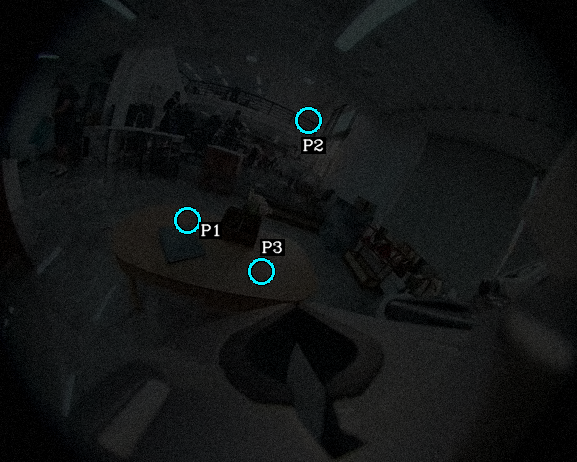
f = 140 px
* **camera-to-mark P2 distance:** 482.4 centimeters.
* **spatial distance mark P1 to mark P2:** 654.8 centimeters.
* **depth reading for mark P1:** 60.5 centimeters.
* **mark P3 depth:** 56.3 centimeters.
